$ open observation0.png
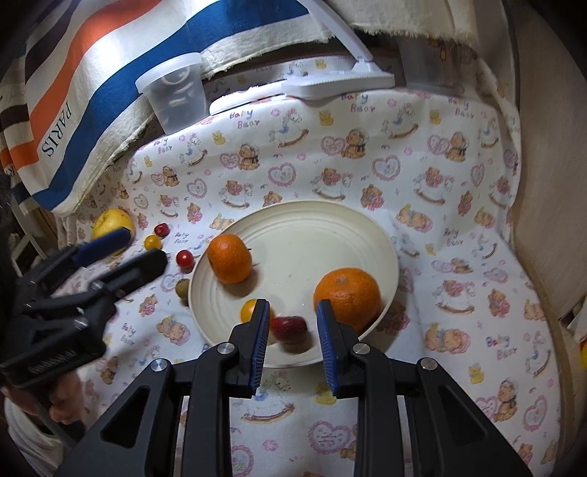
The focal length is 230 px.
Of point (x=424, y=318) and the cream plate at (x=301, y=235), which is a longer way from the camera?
The cream plate at (x=301, y=235)

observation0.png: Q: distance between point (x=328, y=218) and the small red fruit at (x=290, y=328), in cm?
Roughly 14 cm

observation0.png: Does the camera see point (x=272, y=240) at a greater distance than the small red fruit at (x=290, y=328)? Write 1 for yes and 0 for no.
1

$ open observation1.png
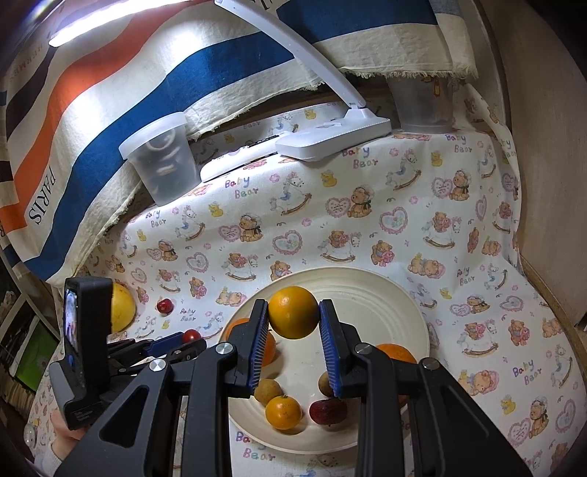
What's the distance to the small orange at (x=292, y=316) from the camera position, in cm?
Roughly 11 cm

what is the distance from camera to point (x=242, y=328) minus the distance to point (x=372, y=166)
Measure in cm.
Roughly -12 cm

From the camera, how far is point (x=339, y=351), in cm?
Roughly 8 cm

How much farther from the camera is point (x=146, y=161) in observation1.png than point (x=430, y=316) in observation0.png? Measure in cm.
6 cm

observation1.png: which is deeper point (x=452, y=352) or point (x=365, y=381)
Point (x=452, y=352)

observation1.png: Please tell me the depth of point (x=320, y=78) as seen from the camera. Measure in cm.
Roughly 21 cm

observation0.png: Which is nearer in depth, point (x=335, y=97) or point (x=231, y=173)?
Point (x=335, y=97)

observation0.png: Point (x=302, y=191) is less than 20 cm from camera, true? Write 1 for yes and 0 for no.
0

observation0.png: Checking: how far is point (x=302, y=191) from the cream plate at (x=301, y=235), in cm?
Roughly 7 cm

